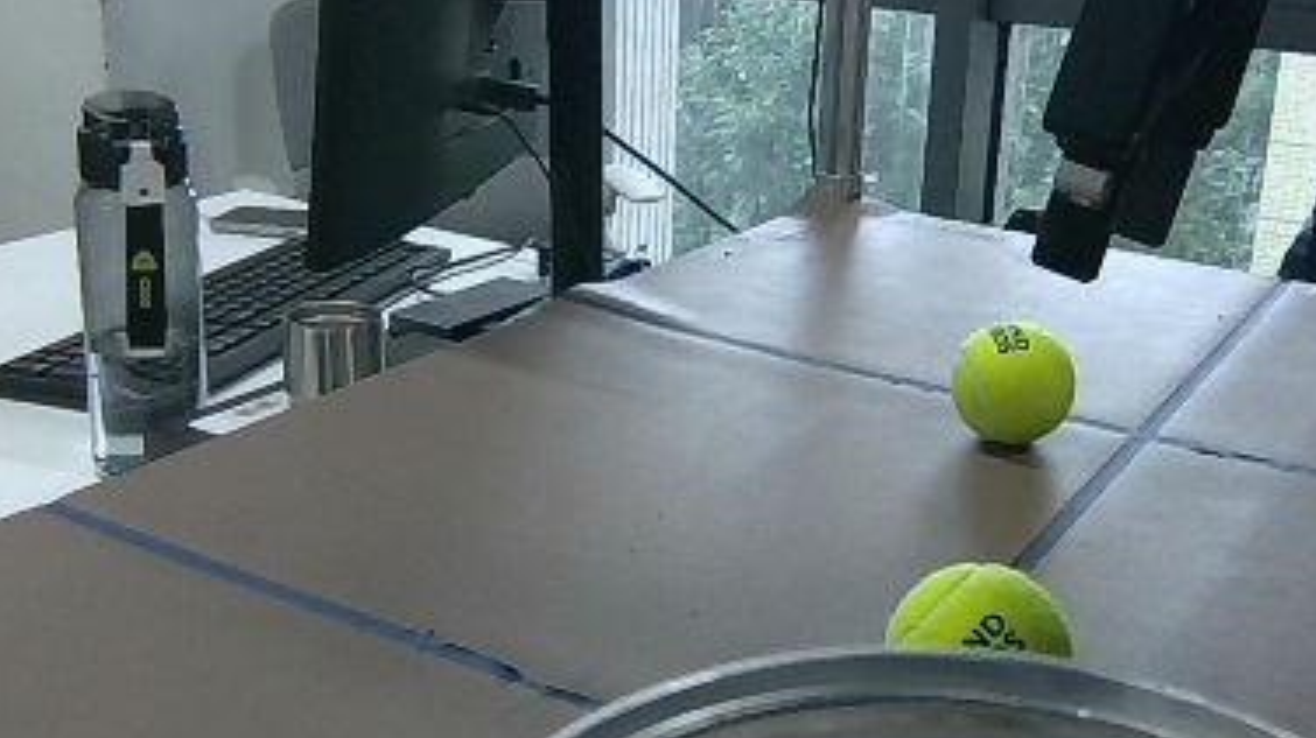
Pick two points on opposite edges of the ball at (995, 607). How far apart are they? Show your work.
Actual size: about 5.9 cm
Endpoints: (899, 601), (1063, 612)
Apparent size = sqrt((1063 - 899)^2 + (612 - 601)^2) = 164 px
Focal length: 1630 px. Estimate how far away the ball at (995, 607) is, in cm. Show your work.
Depth = focal length * actual size / apparent size = 1630 * 5.9 / 164 = 58.6 cm
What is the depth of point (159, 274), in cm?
96.6
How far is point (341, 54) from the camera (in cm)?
95.1
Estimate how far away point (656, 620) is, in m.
0.673
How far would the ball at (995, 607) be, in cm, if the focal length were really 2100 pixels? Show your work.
Depth = focal length * actual size / apparent size = 2100 * 5.9 / 164 = 75.5 cm
